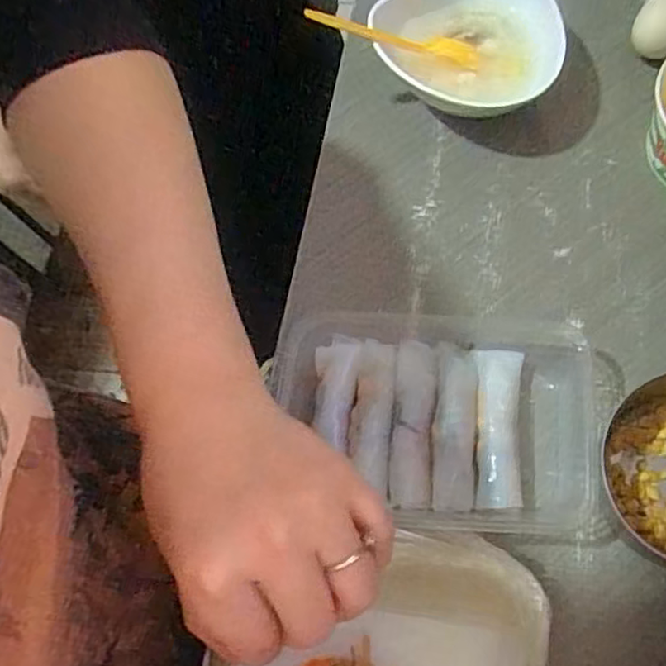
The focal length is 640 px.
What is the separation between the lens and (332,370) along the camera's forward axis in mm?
371

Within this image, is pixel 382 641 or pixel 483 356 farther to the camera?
pixel 483 356

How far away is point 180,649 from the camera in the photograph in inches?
14.16

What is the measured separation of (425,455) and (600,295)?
15.1 cm

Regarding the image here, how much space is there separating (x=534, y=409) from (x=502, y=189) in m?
0.155

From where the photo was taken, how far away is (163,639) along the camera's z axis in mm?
351

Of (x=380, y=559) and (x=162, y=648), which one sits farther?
(x=162, y=648)

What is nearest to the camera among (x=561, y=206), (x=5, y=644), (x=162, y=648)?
(x=5, y=644)

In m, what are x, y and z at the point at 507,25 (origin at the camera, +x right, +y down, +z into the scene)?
(0.122, -0.210, 0.439)

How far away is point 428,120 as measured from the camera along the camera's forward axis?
0.452 metres

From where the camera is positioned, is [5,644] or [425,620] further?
[425,620]

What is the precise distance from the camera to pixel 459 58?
438 mm

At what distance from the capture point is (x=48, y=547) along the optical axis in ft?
0.826

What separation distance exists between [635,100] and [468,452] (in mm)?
280

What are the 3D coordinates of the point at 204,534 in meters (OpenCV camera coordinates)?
(-0.043, 0.071, 0.235)

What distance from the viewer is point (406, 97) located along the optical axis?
1.493ft

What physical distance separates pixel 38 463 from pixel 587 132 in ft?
1.235

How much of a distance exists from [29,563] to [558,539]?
0.791 ft

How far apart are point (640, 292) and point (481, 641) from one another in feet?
0.756

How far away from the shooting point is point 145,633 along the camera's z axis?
1.118ft

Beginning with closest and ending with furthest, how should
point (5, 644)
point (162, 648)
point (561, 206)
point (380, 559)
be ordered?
point (5, 644)
point (380, 559)
point (162, 648)
point (561, 206)

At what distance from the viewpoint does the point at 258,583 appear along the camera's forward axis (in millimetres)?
239

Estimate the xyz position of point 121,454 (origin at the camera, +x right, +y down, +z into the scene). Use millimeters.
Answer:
(-115, 71, 391)
